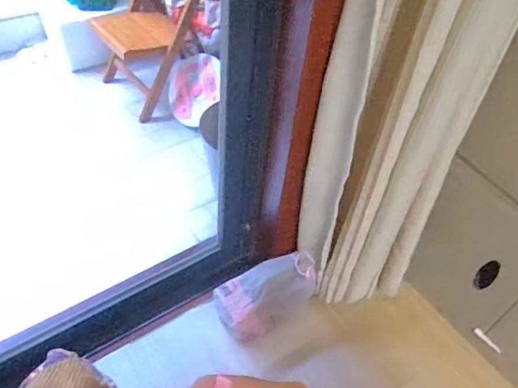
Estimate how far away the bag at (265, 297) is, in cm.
109.4
